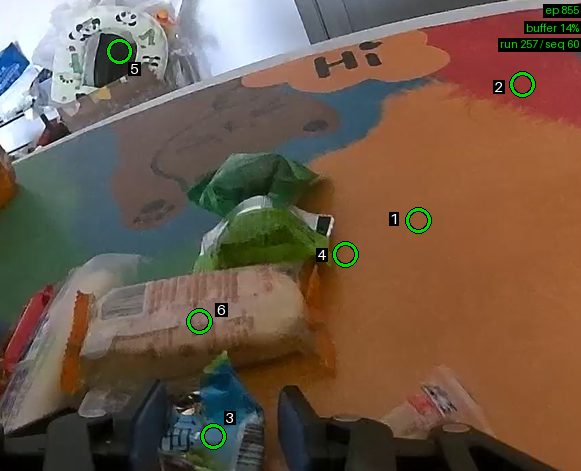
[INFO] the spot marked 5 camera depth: 146.9 centimetres.
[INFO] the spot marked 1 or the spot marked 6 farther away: The spot marked 1.
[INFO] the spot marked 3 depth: 12.5 centimetres.
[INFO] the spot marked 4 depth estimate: 22.2 centimetres.
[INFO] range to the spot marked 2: 28.1 centimetres.
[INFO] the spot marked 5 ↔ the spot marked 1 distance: 149.6 centimetres.
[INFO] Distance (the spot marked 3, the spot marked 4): 11.6 centimetres.
